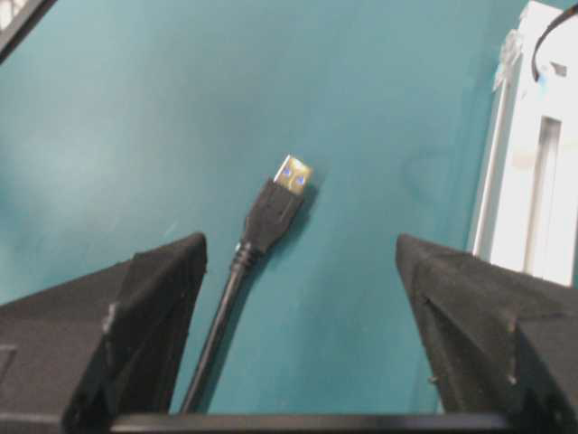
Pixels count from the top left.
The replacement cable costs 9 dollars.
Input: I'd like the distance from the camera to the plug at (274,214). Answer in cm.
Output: 21.9 centimetres
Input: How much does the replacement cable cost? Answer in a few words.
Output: 9 dollars
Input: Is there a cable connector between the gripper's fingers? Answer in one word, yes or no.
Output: Yes
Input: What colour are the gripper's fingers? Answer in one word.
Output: Black
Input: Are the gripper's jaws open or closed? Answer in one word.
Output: Open
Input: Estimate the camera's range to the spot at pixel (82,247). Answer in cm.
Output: 21.7 centimetres
